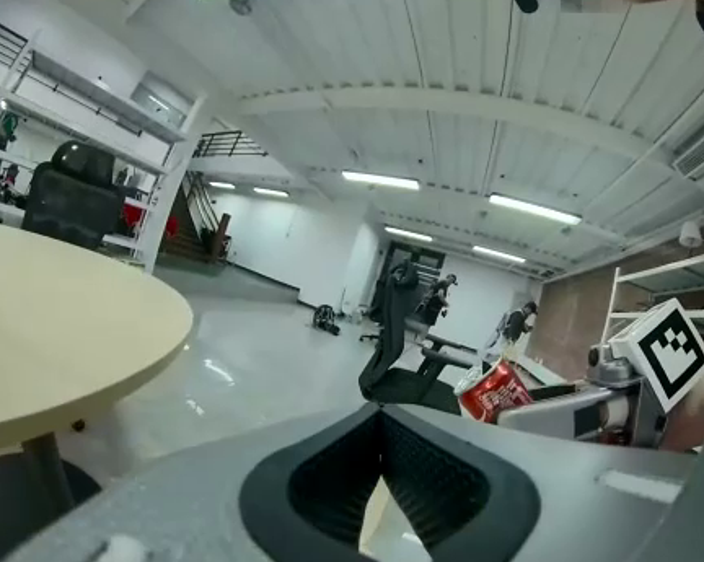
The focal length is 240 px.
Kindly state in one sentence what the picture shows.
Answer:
The picture shows a tilted, wide-angle view of a bright indoor workspace with a round table, office chairs, a red can and two people in the background, seen from above a gripper's dark fingers.
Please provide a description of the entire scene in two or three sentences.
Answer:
The view, taken from a gripper whose dark fingers appear at the bottom, shows a large white room with a metal ceiling and bright strip lights. A pale round table stands on the left, black office chairs are visible, and a red can is on the right near a white block bearing a black-and-white square marker. Two people are in the background, near the far wall.
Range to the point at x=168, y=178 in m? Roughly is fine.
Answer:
2.5 metres
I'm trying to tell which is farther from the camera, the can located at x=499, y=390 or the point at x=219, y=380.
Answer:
the point at x=219, y=380
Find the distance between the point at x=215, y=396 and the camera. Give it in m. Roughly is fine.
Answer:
1.4 metres
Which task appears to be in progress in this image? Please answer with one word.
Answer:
Grasping
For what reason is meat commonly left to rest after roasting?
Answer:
Resting allows the meat to retain more of its juices when it is carved.
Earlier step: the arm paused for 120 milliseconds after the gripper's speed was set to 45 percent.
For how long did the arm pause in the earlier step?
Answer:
The arm paused for 120 milliseconds.
